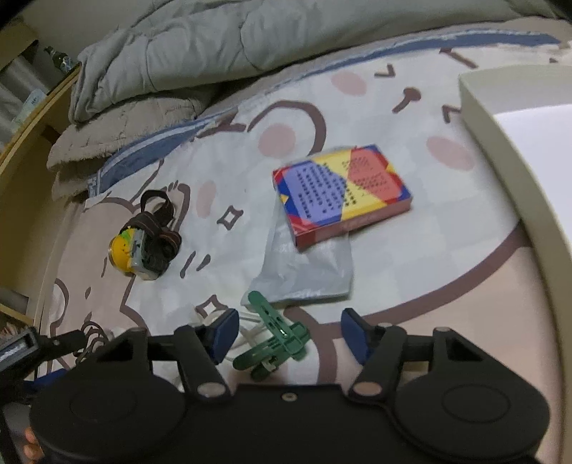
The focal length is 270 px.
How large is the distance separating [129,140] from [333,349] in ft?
1.634

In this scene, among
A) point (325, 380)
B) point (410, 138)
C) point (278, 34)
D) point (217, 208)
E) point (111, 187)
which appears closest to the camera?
point (325, 380)

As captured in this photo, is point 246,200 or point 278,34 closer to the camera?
point 246,200

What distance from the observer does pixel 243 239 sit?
24.8 cm

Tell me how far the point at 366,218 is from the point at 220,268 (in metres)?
0.141

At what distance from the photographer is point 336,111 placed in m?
0.239

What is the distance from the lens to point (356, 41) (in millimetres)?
342

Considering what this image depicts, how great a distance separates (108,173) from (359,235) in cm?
51.0

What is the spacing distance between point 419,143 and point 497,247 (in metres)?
0.113

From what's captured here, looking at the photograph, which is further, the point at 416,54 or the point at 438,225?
the point at 416,54

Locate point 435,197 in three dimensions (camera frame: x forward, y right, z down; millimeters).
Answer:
(174, 107, -36)

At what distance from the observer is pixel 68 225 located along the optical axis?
522 mm

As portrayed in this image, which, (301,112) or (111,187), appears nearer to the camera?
(301,112)

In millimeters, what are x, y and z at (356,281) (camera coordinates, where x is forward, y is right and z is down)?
(174, 44, 24)

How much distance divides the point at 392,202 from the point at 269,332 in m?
0.124

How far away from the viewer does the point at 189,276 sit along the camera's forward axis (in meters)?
0.256

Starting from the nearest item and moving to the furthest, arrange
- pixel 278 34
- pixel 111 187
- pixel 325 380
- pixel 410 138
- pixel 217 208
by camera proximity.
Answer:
pixel 325 380, pixel 410 138, pixel 217 208, pixel 278 34, pixel 111 187

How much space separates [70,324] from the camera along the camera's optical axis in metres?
0.306

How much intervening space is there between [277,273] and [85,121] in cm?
56.9

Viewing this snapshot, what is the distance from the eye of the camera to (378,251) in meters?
0.177

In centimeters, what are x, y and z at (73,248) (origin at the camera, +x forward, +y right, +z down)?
(38.7, -42.4, 0.3)

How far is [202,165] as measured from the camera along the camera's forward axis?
318mm

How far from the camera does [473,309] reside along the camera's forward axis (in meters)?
0.129
